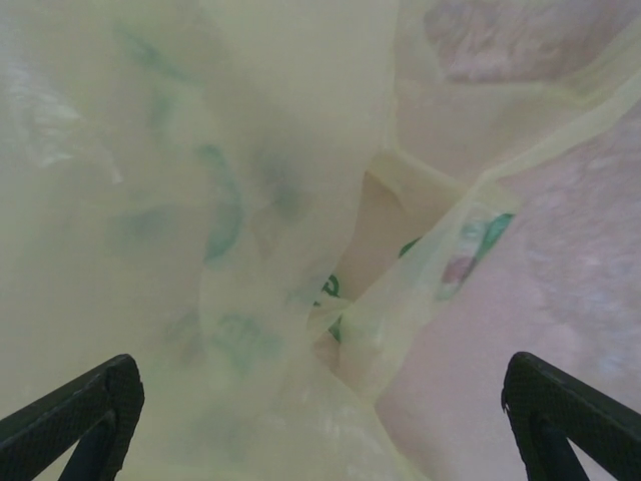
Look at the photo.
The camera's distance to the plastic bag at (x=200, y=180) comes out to 0.244 m.
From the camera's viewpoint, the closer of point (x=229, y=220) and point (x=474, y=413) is point (x=474, y=413).
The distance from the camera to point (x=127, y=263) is 0.235 m.
